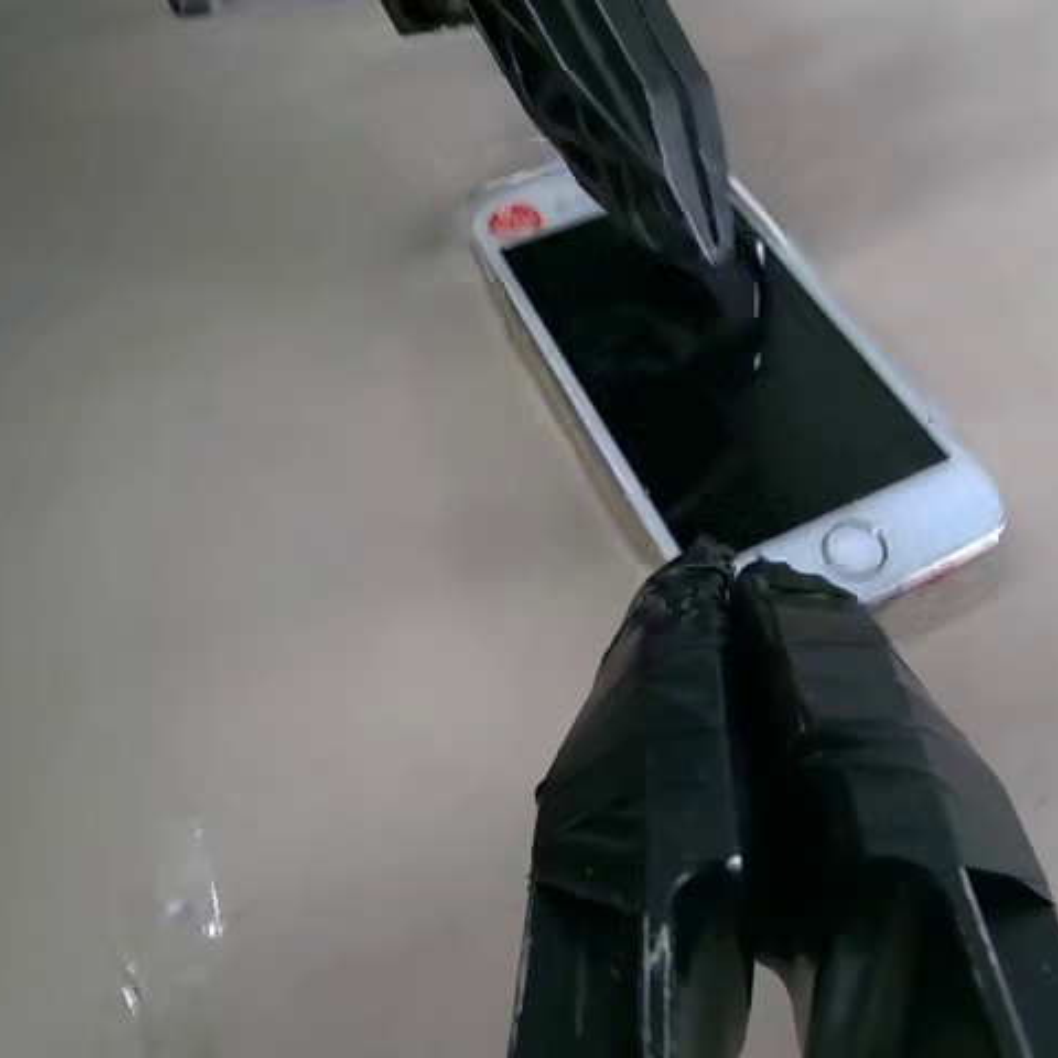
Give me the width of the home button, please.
1.0 centimeters
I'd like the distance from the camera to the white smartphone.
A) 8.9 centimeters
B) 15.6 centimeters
B
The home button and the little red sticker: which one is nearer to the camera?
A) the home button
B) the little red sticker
A
